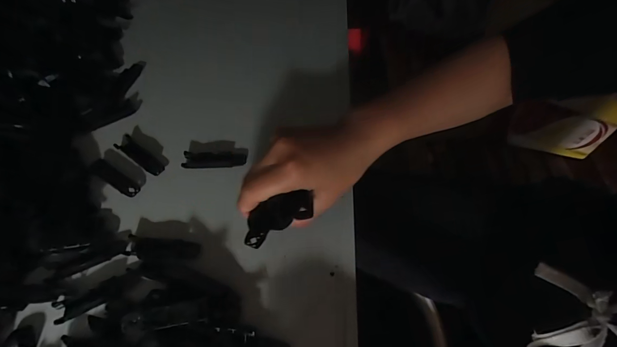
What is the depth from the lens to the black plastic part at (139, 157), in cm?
36.4
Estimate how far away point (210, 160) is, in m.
0.359
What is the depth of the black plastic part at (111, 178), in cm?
35.3
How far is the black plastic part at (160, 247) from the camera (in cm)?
31.0
